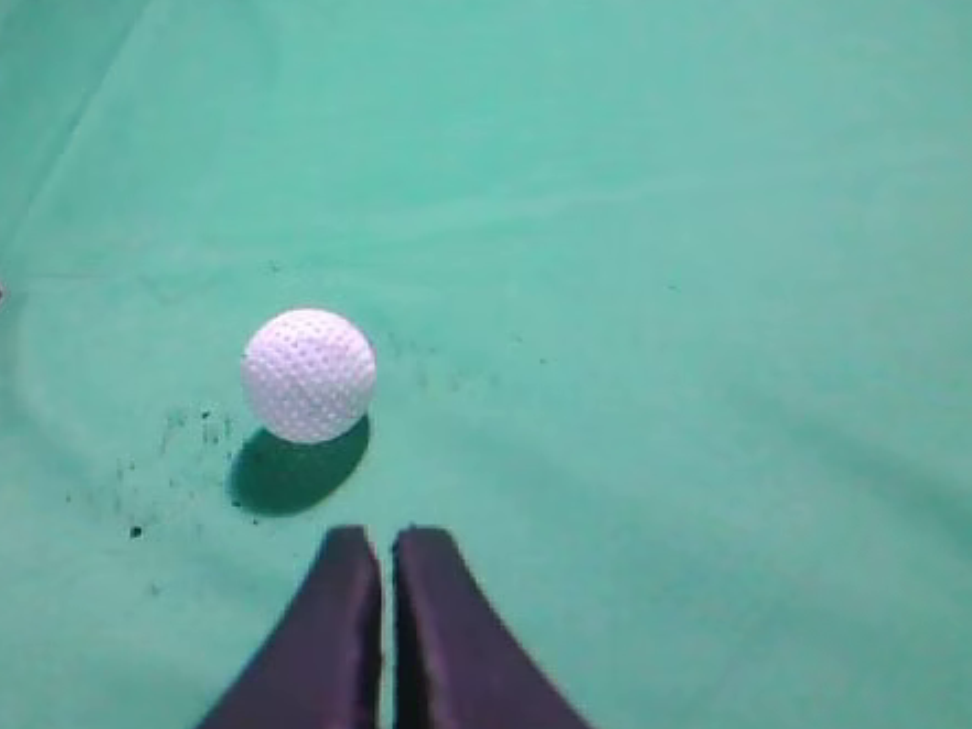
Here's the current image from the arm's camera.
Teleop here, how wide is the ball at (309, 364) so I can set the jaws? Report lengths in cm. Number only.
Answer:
3.7
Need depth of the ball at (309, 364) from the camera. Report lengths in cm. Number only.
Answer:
29.9
